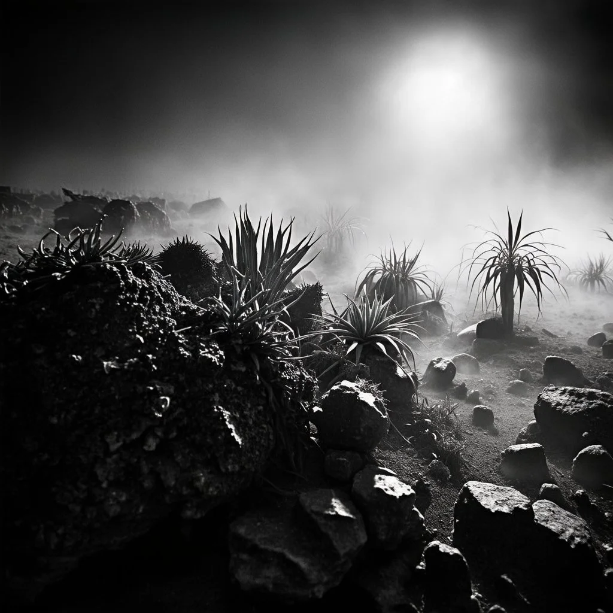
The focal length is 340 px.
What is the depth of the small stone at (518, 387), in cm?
573.6
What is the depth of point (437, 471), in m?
3.29
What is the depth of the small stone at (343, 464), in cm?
274.4
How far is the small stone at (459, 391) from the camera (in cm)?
543.0
